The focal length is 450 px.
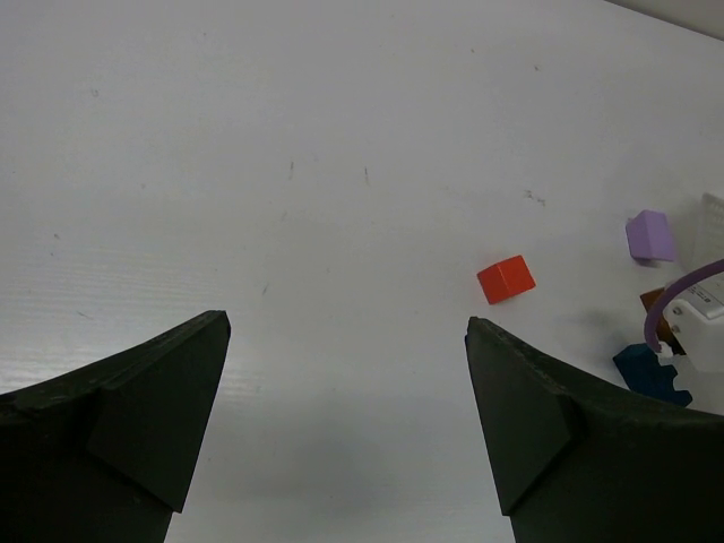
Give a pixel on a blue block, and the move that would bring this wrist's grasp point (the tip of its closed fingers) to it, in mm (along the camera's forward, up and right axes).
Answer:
[645,363], offset (236, -60, 254)

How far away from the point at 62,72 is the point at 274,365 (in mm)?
264

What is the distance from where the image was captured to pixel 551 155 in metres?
0.456

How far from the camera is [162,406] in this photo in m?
0.104

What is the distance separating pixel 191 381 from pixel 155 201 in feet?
0.768

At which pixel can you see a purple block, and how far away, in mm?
(651, 235), 436 mm

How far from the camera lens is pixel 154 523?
101mm

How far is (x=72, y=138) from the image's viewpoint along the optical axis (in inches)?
12.22

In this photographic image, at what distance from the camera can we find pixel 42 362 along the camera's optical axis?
26.7 centimetres

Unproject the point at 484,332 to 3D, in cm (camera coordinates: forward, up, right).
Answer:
(12.7, -1.6, 3.5)

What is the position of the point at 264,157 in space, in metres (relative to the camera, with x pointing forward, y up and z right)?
(0.353, 0.094, -0.078)

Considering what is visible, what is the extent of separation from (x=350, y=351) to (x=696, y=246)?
41.1 centimetres

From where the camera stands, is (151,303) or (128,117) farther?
(128,117)

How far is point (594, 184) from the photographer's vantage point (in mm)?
465

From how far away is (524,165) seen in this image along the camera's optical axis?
440 millimetres

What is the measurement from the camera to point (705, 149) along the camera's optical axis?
1.791 feet

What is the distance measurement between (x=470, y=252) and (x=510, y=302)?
5.6cm

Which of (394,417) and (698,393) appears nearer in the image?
(394,417)

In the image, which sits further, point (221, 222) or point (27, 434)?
point (221, 222)
